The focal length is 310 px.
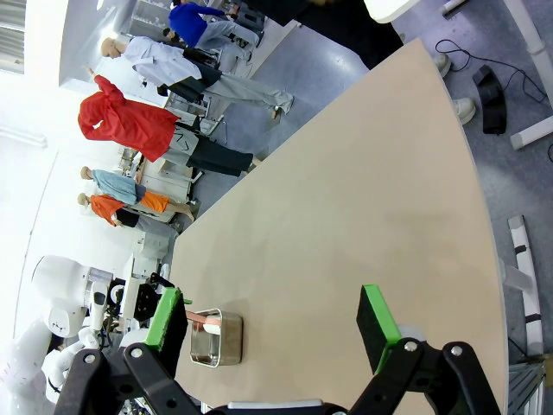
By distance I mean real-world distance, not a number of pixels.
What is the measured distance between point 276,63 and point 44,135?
11.834 feet

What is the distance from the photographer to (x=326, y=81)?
2.223 meters

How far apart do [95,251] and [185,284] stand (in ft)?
12.760

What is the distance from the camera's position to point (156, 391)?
0.076 m

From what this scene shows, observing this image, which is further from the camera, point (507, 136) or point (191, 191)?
point (191, 191)

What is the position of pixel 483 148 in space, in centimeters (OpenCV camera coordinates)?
(85.2, -26.5, 107.9)

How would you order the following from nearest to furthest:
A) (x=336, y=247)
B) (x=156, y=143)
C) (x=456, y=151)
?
1. (x=456, y=151)
2. (x=336, y=247)
3. (x=156, y=143)

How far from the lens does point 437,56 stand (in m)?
1.290

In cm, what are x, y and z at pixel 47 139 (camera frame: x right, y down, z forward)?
(-349.4, -110.4, 374.3)

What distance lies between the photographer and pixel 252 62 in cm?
388.0

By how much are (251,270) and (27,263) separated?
4.434 metres

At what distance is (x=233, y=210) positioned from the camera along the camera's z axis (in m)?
0.824

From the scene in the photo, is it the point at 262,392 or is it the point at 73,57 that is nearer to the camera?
the point at 262,392

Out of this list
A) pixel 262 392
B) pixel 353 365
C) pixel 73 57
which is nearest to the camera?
pixel 353 365

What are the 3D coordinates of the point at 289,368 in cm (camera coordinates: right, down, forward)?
(2.1, 25.8, 47.3)

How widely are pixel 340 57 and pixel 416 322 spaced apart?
2.259 metres

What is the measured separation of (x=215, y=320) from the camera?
0.636 m

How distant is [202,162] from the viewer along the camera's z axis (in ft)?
8.195

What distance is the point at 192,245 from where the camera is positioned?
1.061 metres

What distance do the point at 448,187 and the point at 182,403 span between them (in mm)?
349

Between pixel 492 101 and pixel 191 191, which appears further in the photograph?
pixel 191 191

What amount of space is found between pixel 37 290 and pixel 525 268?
1380mm

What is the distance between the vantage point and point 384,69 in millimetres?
464
